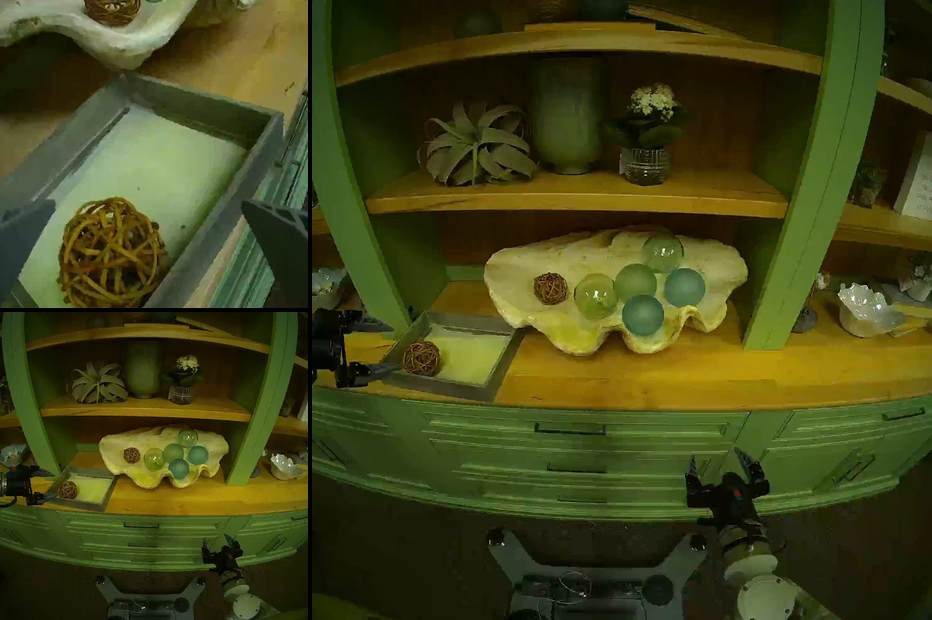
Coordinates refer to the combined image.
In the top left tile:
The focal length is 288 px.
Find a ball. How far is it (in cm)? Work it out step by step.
Location: (113, 259)
Endpoints: (73, 307), (143, 213)
Size in pixels = √((143 - 73)² + (307 - 213)²) = 117 px
Real size ≈ 7.8 cm
Depth = focal length × real size / size in pixels = 288 × 7.8 / 117 = 19.2 cm
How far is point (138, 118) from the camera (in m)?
0.367
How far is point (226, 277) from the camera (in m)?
0.235
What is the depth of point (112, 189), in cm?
30.2
